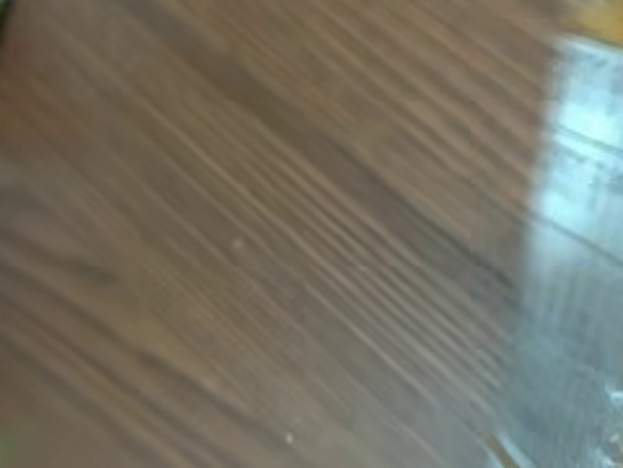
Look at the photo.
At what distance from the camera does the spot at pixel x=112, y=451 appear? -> About 31.4 cm
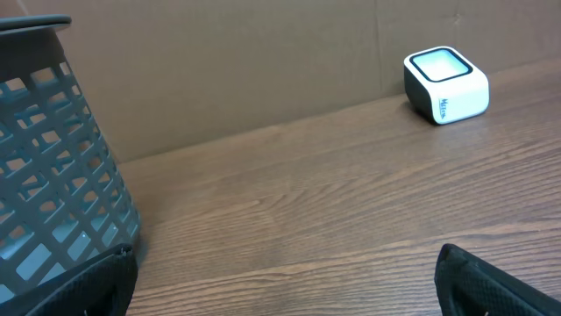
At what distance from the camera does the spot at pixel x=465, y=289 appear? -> About 7.2 cm
